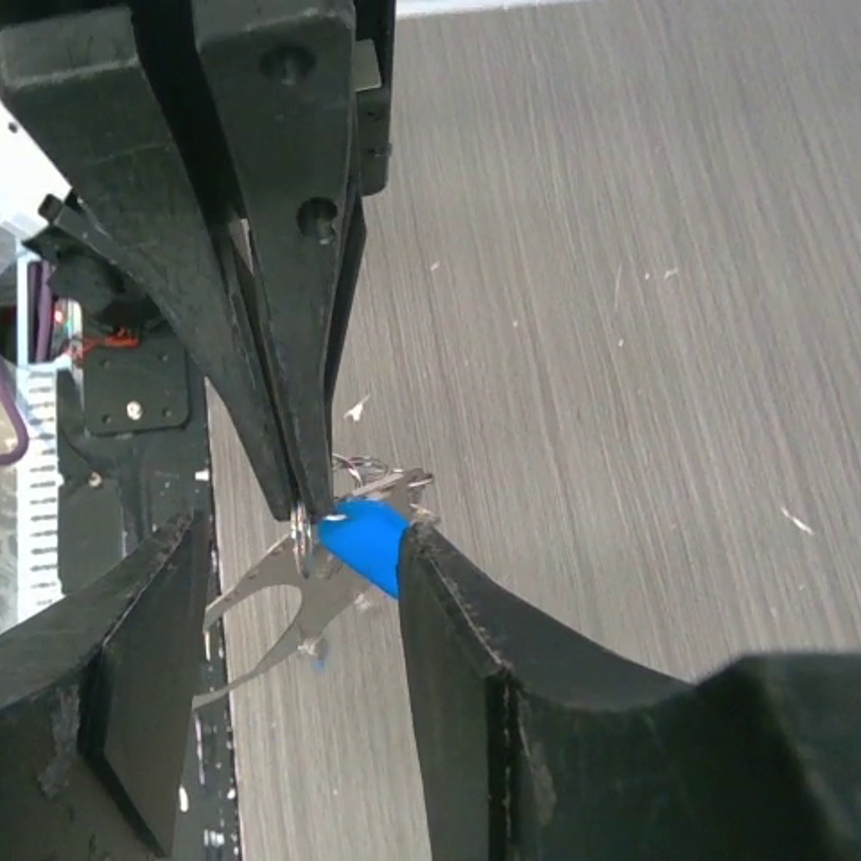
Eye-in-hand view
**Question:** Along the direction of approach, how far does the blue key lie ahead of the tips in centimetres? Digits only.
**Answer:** 2.5

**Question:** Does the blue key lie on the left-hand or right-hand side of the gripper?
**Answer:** right

